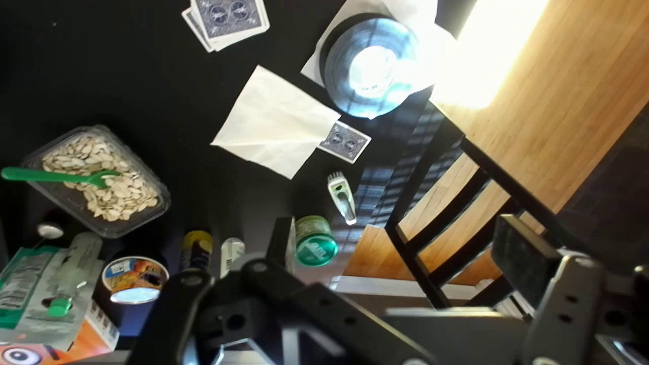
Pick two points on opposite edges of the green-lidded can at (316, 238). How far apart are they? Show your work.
True size ≈ 10.5 cm
Opposite edges: (316, 215), (317, 266)
Size in pixels = sqrt((317 - 316)^2 + (266 - 215)^2) = 51 px
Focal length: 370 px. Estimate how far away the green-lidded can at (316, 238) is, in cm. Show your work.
Distance from the camera = focal length * true size / size in pixels = 370 * 10.5 / 51 = 76.2 cm
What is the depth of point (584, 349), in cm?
7.3
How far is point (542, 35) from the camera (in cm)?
153.7
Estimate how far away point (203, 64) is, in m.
0.566
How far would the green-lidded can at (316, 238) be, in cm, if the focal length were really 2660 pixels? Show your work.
Distance from the camera = focal length * true size / size in pixels = 2660 * 10.5 / 51 = 547.6 cm
